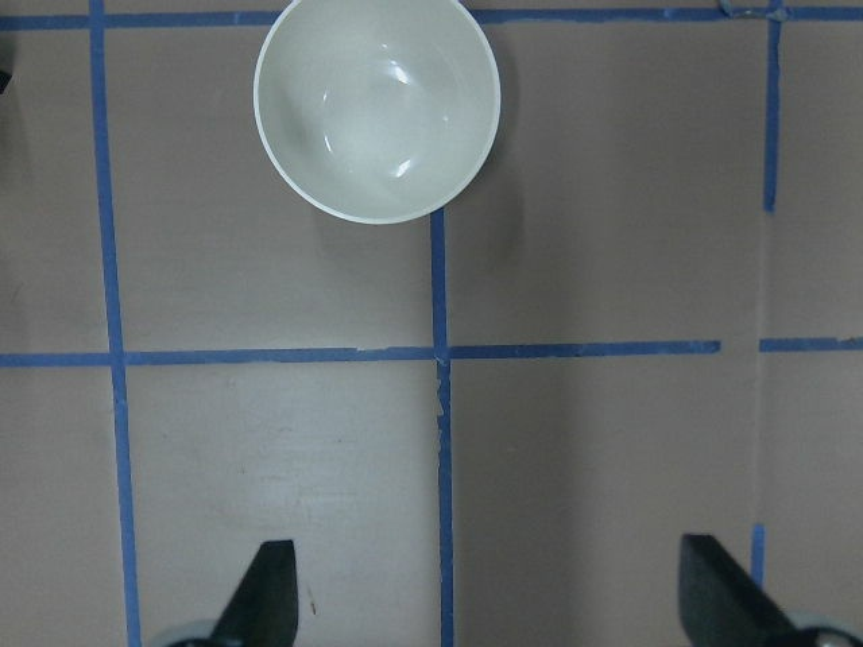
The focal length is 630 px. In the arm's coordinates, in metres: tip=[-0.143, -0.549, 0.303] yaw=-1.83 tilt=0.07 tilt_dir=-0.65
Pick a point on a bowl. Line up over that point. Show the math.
Bowl: at (379, 90)
Going straight down, the gripper lands at: (445, 381)
Gap right in the image ≈ -0.042 m
Gap up in the image ≈ 0.210 m
Image right, in the arm's axes = (cos(yaw), sin(yaw)) = (cos(-1.83), sin(-1.83)) = (-0.256, -0.967)
Image up, in the arm's axes = (-sin(yaw), cos(yaw)) = (0.967, -0.256)
Move = gap right × image right + gap up × image up = -0.042 × (-0.256, -0.967) + 0.210 × (0.967, -0.256) = (0.214, -0.013) m
Goal = tip + move = (-0.143, -0.549) + (0.214, -0.013) = (0.071, -0.562) m
Length of the move = √(0.214² + (-0.013)²) = 0.214 m
Already lined up (within 0.02 m)? 0.214 ≥ 0.02, so no
